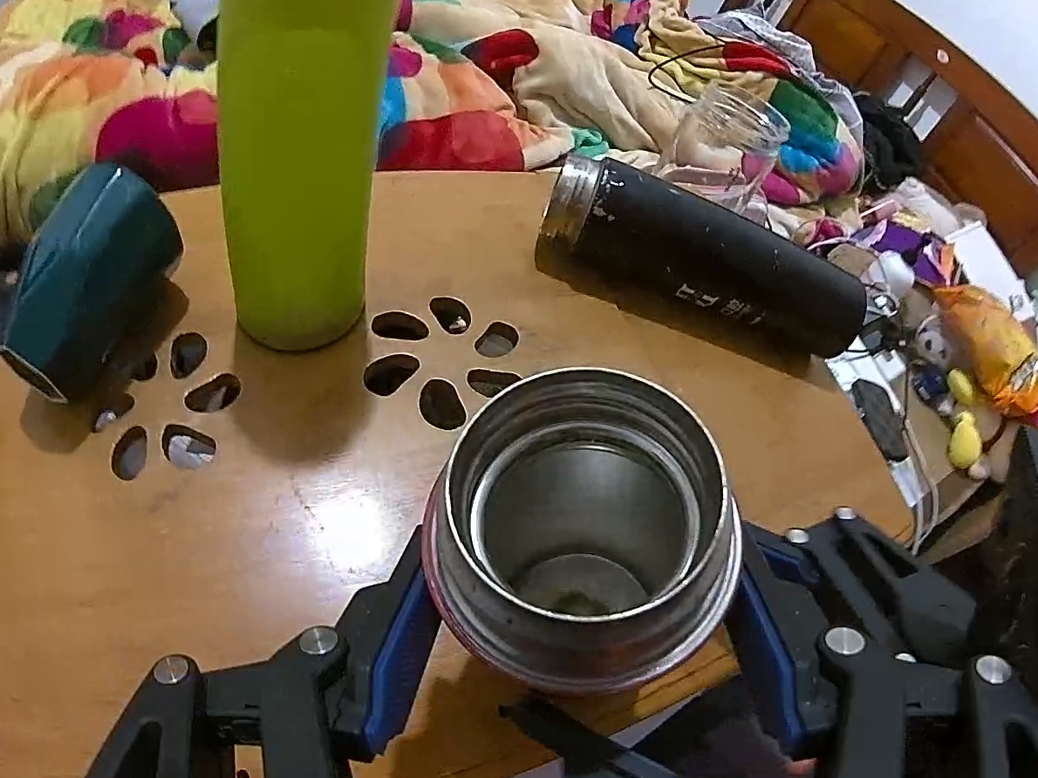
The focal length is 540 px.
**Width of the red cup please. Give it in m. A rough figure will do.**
0.06

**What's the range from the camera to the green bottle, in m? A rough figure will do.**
0.14

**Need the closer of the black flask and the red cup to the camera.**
red cup

